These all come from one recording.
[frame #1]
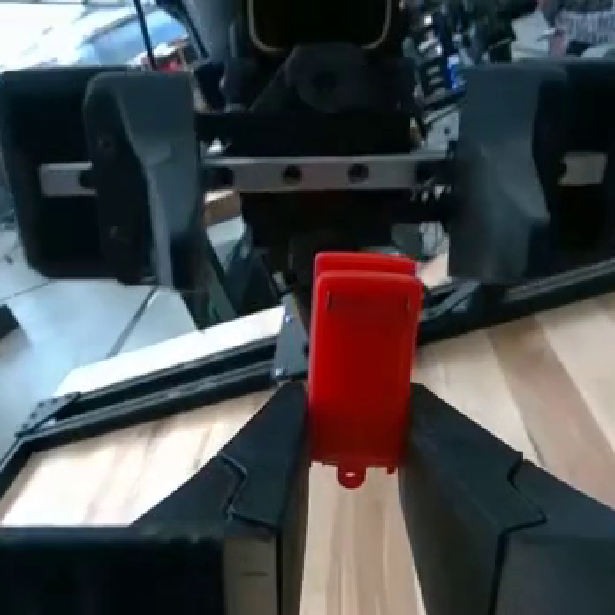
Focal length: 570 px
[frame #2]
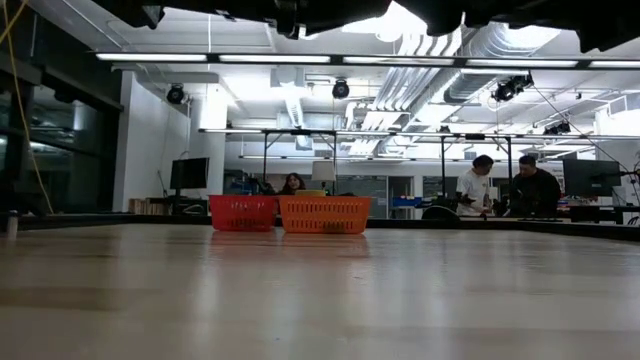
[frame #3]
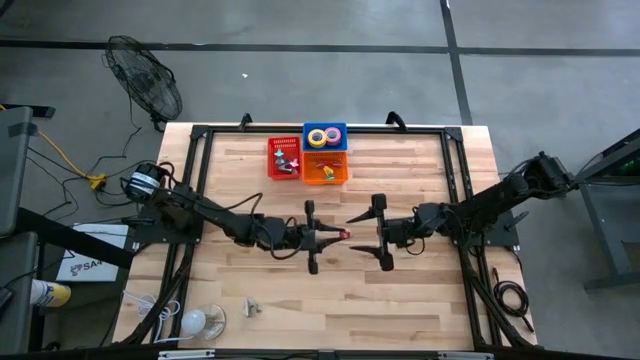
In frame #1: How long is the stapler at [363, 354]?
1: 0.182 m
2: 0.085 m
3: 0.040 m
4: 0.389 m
3
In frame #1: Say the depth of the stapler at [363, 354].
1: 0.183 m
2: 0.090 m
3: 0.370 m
2
